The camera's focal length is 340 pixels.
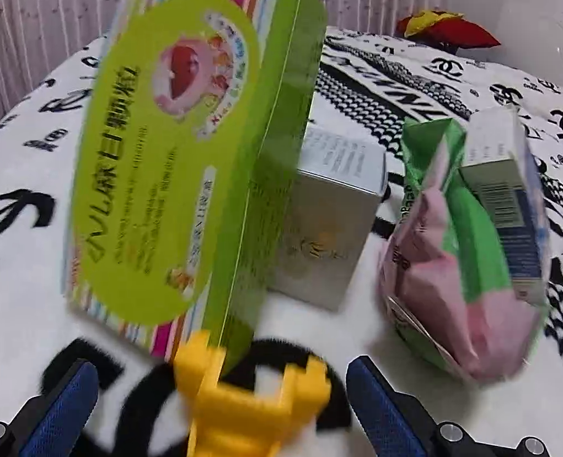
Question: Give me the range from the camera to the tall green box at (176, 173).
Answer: roughly 10.3 centimeters

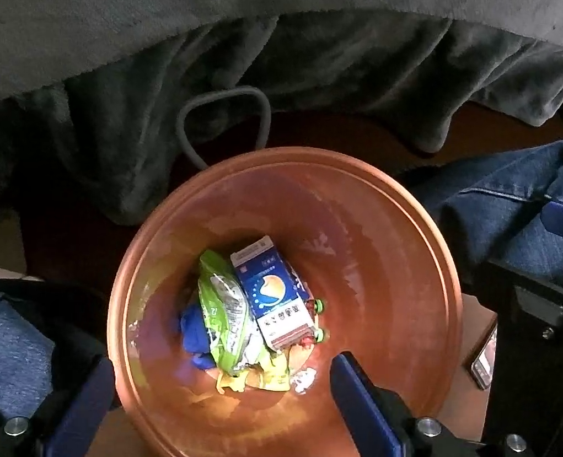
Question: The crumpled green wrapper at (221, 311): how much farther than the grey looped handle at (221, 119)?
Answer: roughly 11.8 centimeters

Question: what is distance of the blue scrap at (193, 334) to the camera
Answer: roughly 33.6 centimeters

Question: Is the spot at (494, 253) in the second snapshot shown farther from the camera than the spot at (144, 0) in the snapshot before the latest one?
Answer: yes

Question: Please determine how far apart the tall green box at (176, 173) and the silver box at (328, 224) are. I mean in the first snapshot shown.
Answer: roughly 6.3 centimeters

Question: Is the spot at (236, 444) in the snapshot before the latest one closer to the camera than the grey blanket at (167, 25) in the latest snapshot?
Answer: yes

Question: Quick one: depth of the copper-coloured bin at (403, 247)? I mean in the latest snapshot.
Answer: roughly 26.1 centimeters

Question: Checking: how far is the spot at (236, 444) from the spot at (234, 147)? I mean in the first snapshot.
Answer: roughly 8.9 centimeters

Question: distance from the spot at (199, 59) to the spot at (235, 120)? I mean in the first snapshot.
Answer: roughly 2.7 centimeters

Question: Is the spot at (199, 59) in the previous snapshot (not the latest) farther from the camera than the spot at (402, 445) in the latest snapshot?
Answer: yes

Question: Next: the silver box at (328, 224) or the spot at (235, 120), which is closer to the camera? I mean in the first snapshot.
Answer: the spot at (235, 120)

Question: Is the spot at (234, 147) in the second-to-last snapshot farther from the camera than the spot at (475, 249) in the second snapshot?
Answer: no

